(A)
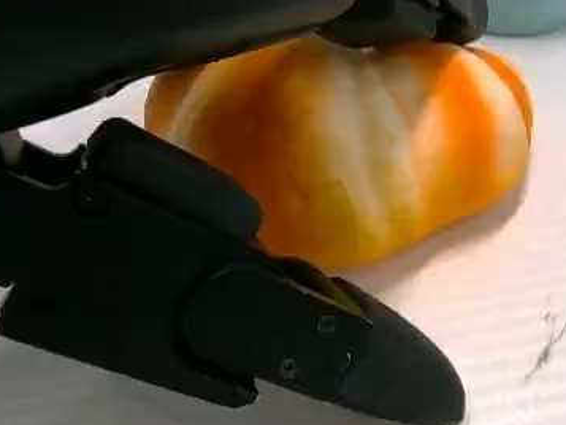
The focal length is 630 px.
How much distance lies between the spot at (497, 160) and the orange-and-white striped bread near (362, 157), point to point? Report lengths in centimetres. 3.8 cm.
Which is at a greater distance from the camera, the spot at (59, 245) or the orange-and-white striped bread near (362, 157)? The orange-and-white striped bread near (362, 157).
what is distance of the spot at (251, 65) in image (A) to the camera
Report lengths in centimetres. 14.0 cm.
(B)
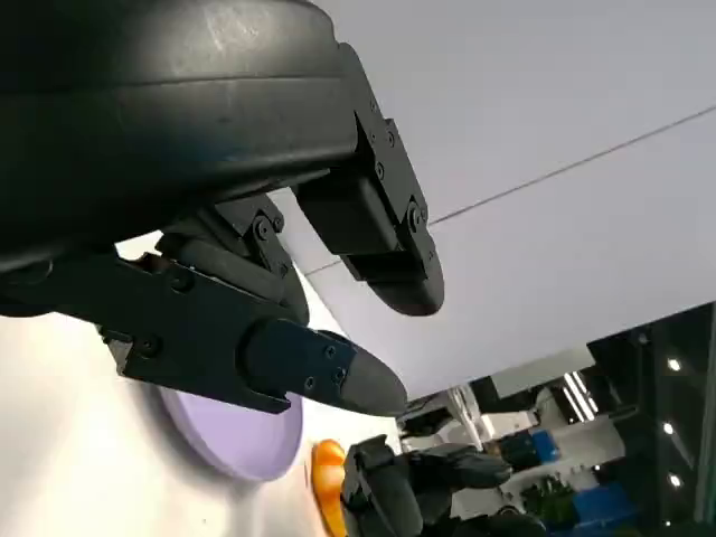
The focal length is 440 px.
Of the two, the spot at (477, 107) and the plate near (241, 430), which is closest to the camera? The plate near (241, 430).
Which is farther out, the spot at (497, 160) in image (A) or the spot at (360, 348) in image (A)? The spot at (497, 160) in image (A).
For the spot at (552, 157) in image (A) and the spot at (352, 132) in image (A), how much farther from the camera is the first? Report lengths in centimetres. 5.0 cm.
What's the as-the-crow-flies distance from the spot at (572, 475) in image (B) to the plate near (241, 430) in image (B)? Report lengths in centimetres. 430.0 cm.
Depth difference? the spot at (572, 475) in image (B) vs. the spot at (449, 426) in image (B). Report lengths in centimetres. 158.3 cm.
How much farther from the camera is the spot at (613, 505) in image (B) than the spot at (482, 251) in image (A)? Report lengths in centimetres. 355.9 cm.
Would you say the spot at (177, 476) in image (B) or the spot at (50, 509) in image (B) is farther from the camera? The spot at (177, 476) in image (B).
